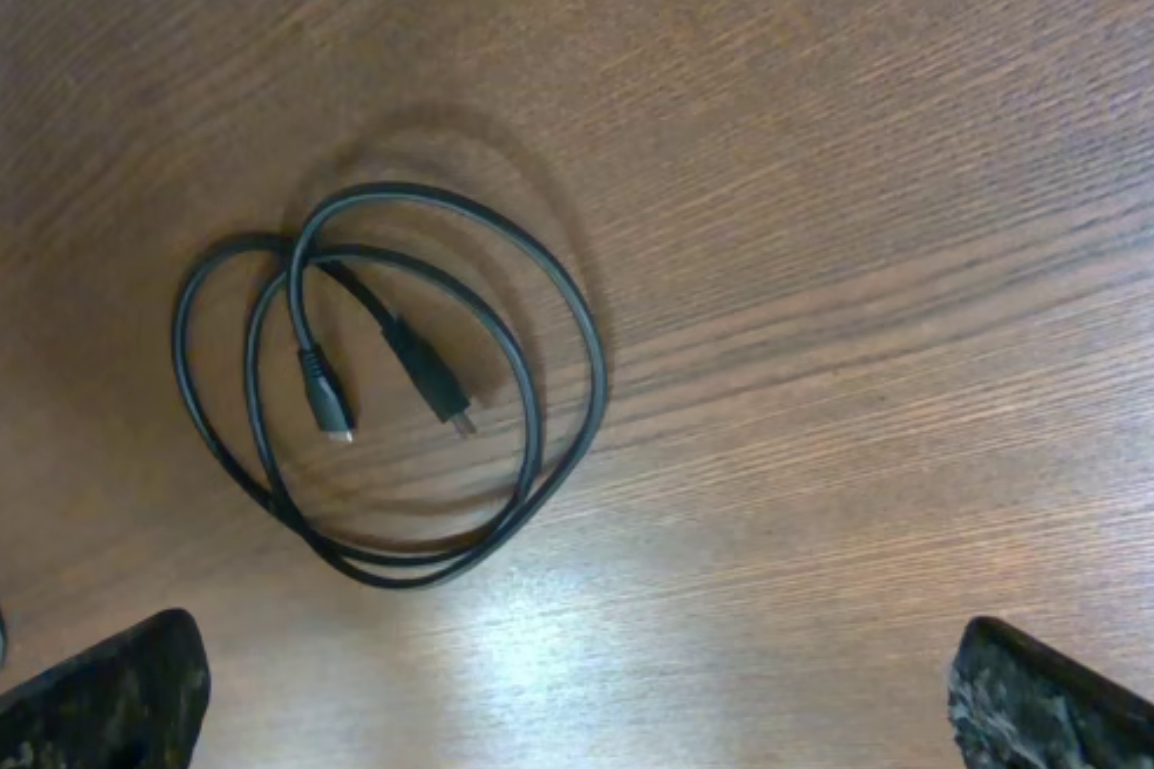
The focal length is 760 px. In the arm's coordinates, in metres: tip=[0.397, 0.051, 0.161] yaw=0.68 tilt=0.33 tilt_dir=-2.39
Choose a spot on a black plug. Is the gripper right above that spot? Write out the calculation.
Black plug: pixel (430, 373)
Spot straight below the gripper: (756, 280)
Gap right in the image ≈ -0.115 m
Gap up in the image ≈ -0.046 m
Image right, in the arm's axes = (cos(yaw), sin(yaw)) = (cos(0.68), sin(0.68)) = (0.778, 0.629)
Image up, in the arm's axes = (-sin(yaw), cos(yaw)) = (-0.629, 0.778)
Move = gap right × image right + gap up × image up = -0.115 × (0.778, 0.629) + (-0.046) × (-0.629, 0.778) = (-0.061, -0.108) m
New position = tip + move = (0.397, 0.051) + (-0.061, -0.108) = (0.336, -0.057) m
Length of the move = √((-0.061)² + (-0.108)²) = 0.124 m
Lined up (within 0.02 m)? 0.124 ≥ 0.02, so no
